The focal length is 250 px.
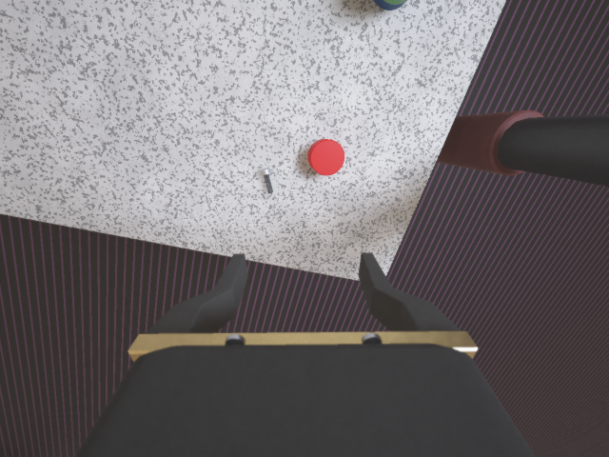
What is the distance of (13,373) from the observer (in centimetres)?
131.6

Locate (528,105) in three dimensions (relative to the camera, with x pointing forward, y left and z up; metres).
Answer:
(1.087, -0.978, 0.538)

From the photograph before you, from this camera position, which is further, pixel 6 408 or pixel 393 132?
pixel 6 408

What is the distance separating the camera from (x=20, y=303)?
117.6 centimetres

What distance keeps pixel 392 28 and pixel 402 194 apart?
215mm

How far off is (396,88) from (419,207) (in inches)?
38.66

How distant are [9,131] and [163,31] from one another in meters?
0.23

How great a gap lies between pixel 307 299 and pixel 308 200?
1.05 metres

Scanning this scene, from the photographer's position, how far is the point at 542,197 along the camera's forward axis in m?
1.26

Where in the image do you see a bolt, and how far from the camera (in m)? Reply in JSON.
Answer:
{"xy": [266, 178], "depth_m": 0.346}

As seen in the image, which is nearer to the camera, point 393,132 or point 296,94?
point 296,94

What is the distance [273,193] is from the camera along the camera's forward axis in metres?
0.37

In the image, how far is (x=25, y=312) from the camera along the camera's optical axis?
119.6cm

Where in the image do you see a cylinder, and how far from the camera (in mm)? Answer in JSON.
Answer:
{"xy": [325, 156], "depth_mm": 325}

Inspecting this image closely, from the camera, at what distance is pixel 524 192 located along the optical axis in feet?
4.07

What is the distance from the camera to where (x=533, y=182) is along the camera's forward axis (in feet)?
4.02

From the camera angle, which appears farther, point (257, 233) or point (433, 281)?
point (433, 281)

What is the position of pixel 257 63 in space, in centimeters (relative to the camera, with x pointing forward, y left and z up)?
(30.6, 5.8, 20.3)

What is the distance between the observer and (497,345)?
162.2 cm
